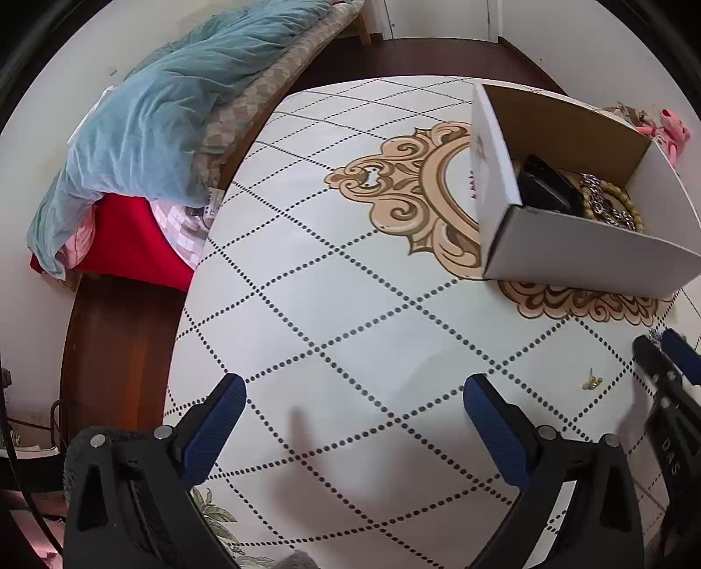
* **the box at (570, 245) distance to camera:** 9.6 centimeters.
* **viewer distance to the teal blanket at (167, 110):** 21.6 centimeters.
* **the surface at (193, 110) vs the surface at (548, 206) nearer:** The surface at (548, 206).
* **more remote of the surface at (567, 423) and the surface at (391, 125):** The surface at (391, 125).
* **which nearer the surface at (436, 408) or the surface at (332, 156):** The surface at (436, 408).
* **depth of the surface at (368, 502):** 11.9 centimeters.
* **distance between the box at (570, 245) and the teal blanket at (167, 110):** 41.9 centimeters.
